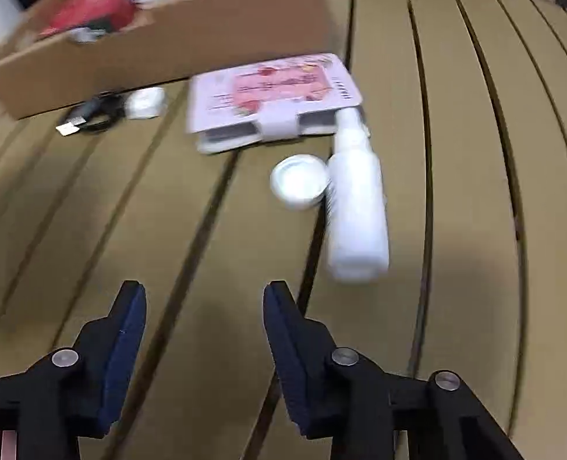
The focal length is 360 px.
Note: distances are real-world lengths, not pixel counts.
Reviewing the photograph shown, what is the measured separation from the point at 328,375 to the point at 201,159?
0.167 m

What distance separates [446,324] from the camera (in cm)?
15.3

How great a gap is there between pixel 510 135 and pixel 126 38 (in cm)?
27.7

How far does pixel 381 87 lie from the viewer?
0.757 feet

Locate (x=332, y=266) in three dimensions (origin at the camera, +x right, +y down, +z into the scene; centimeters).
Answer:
(2.2, 1.6, 15.7)

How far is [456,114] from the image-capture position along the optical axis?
21.3 cm

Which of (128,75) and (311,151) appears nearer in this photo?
(311,151)

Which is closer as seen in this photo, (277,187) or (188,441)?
(188,441)

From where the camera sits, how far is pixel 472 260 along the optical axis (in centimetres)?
16.6

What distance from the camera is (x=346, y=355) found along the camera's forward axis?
8.2cm

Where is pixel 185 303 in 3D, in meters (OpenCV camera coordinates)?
(-0.047, 0.037, 0.170)

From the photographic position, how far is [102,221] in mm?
199

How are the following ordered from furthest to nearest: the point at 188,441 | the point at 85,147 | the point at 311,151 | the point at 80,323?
the point at 85,147 → the point at 311,151 → the point at 80,323 → the point at 188,441

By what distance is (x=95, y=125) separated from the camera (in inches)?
9.38

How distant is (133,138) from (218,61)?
0.283 feet

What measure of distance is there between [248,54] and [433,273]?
0.632ft

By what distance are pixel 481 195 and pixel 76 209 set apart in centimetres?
25.1

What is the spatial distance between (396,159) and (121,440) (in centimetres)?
20.8

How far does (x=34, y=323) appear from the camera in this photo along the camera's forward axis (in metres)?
0.168

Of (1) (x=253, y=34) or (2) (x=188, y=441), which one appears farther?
(1) (x=253, y=34)

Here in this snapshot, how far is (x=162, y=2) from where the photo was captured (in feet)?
0.637

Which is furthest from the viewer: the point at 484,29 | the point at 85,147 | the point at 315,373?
the point at 484,29

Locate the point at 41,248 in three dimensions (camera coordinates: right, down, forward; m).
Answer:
(-0.155, 0.015, 0.194)
